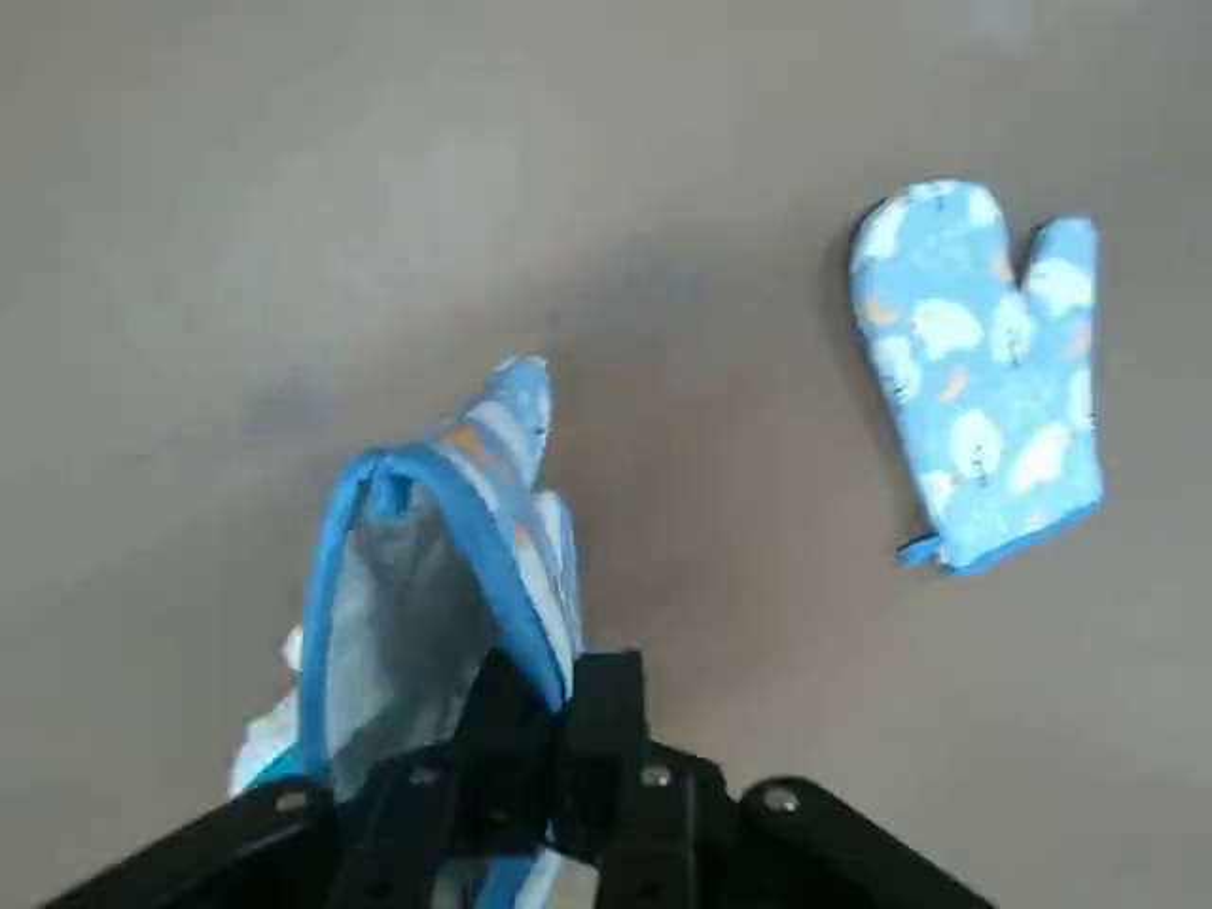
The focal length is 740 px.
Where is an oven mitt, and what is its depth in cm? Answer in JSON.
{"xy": [978, 355], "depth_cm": 47.2}
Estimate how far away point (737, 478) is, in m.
0.48
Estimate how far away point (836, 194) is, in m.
0.45
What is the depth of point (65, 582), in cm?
40.8
